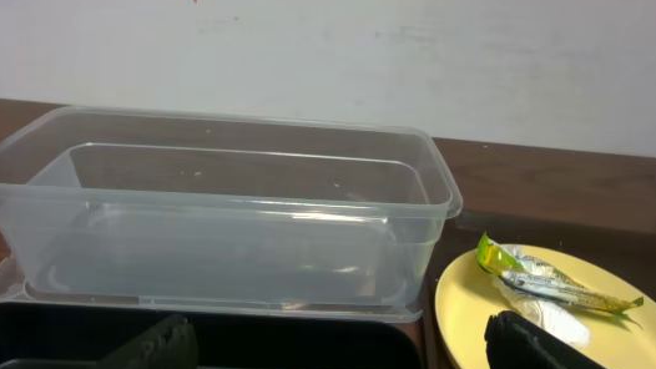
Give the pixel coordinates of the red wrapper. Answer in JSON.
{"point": null}
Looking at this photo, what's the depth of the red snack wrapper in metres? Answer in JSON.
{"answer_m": null}
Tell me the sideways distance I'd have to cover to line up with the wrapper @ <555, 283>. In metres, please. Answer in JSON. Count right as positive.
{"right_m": 0.161}
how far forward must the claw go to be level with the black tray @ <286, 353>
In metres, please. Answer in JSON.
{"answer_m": 0.115}
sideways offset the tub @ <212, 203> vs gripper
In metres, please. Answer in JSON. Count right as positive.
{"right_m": -0.078}
